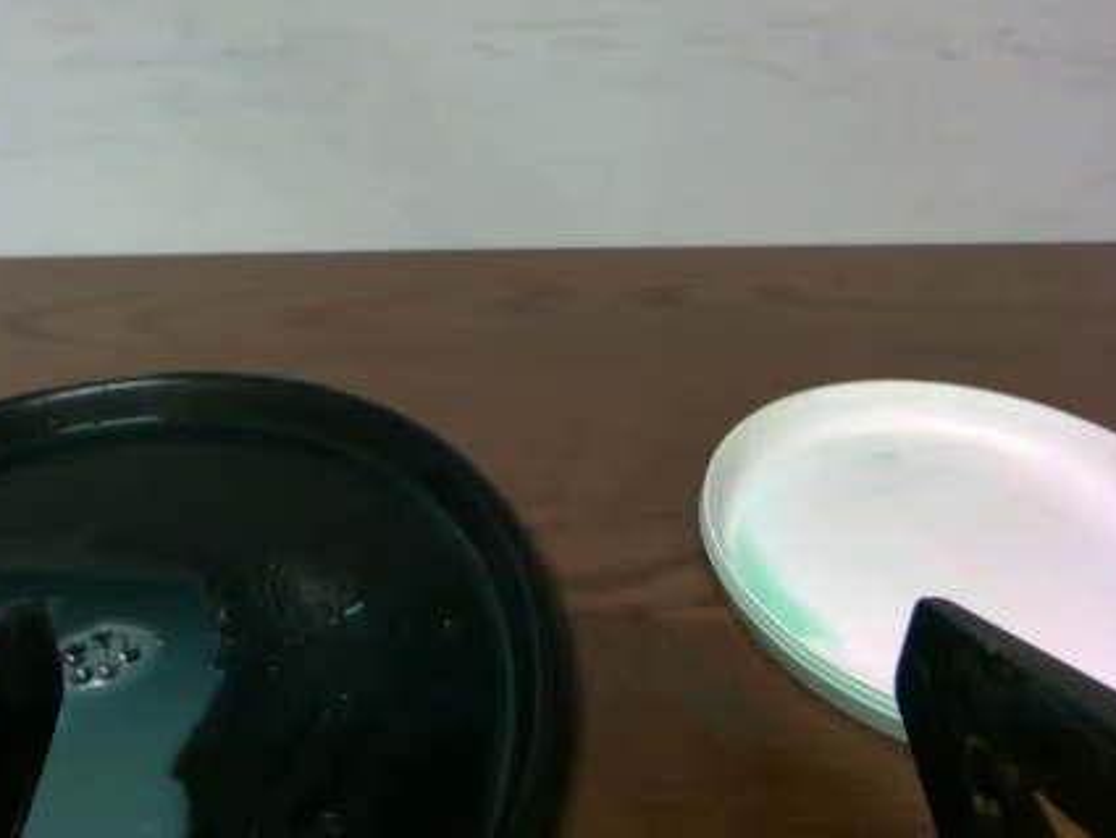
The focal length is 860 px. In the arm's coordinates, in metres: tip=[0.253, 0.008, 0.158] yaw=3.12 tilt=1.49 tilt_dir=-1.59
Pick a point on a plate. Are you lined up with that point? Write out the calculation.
Plate: at (901, 492)
Where the gripper would land, going straight down: below the image
Offset right in the image ≈ 0.170 m
Offset up in the image ≈ 0.219 m
Image right, in the arm's axes = (cos(yaw), sin(yaw)) = (cos(3.12), sin(3.12)) = (-1.000, 0.022)
Image up, in the arm's axes = (-sin(yaw), cos(yaw)) = (-0.022, -1.000)
Move = offset right * image right + offset up * image up = 0.170 * (-1.000, 0.022) + 0.219 * (-0.022, -1.000) = (-0.175, -0.215) m
New position = tip + move = (0.253, 0.008) + (-0.175, -0.215) = (0.078, -0.207) m
Length of the move = sqrt((-0.175)^2 + (-0.215)^2) = 0.277 m
Lined up (within 0.02 m)? 0.277 >= 0.02, so no
